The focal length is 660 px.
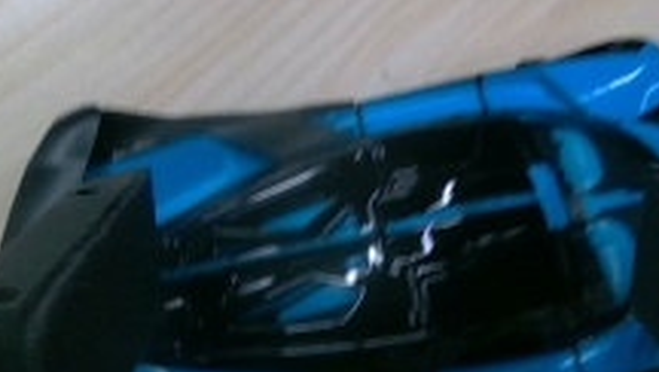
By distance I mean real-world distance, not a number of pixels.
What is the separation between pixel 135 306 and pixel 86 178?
2.3 cm

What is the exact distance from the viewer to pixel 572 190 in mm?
115

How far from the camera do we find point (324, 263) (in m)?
0.11

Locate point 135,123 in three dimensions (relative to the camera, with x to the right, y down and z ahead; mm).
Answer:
(-34, -11, 116)

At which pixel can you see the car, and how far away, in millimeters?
(373,242), 108 millimeters

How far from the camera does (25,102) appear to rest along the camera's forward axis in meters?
0.15

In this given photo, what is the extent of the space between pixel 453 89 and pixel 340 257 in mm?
44

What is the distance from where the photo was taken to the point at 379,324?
0.11 metres

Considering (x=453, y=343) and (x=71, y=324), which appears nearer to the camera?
(x=71, y=324)

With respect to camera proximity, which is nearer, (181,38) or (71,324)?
(71,324)

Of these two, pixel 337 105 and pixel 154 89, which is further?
pixel 154 89

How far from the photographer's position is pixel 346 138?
0.392ft

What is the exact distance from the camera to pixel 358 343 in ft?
0.35

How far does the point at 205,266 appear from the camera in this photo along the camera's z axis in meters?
0.10

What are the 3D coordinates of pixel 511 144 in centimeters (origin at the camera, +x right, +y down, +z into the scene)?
(3.2, -0.7, 11.8)

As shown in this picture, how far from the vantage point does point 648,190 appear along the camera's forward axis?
94 millimetres

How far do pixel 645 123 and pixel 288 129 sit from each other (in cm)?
7.0

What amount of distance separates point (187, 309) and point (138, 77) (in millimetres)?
80
